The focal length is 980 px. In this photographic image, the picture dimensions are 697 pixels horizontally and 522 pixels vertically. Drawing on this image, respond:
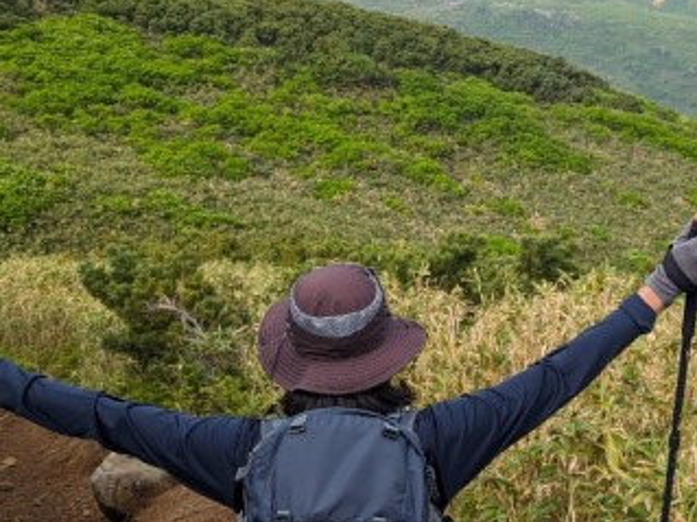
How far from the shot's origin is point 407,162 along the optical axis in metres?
38.6

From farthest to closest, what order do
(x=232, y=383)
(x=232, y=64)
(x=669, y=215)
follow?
(x=232, y=64)
(x=669, y=215)
(x=232, y=383)

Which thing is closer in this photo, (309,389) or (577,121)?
(309,389)

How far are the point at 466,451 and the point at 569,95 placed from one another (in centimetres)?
5145

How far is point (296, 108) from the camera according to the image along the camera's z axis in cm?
4244

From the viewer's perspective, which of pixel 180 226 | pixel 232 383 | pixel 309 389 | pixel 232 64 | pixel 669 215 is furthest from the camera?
pixel 232 64

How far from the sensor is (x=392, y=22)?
5597 centimetres

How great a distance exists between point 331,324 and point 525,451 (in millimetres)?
2592

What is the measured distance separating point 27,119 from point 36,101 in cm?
134

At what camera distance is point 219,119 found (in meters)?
40.2

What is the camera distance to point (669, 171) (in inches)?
1643

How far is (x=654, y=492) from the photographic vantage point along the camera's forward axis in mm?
3989

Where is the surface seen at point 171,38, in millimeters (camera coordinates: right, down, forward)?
(-8059, -10463, 47320)

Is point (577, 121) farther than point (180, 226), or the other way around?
point (577, 121)

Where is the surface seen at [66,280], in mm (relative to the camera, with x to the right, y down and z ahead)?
(-4815, 304, 18371)

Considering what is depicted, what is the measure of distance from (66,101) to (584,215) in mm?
20287

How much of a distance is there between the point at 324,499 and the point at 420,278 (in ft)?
27.9

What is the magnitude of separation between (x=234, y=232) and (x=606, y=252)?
11.7 meters

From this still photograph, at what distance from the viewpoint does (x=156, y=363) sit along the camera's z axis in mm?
10629

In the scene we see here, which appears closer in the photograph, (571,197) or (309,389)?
(309,389)

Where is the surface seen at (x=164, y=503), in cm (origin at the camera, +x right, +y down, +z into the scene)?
(-133, 181, 786)

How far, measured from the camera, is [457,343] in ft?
23.8

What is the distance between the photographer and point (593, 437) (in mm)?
4724
